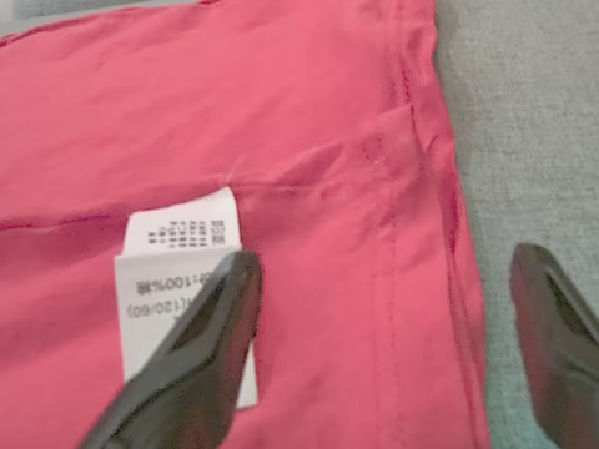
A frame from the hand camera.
distance camera the label at <177, 270>
Measure in mm.
135 millimeters or so.

What's the depth of the spot at <468, 351> in this frame in mm?
About 120 millimeters.

In three-dimensional space, how far apart are the label at <177, 270> and the spot at <235, 161> in mm?
Roughly 55 millimeters in a straight line.

Depth of the spot at <252, 151> from the viewer in mm?
About 184 millimeters from the camera.

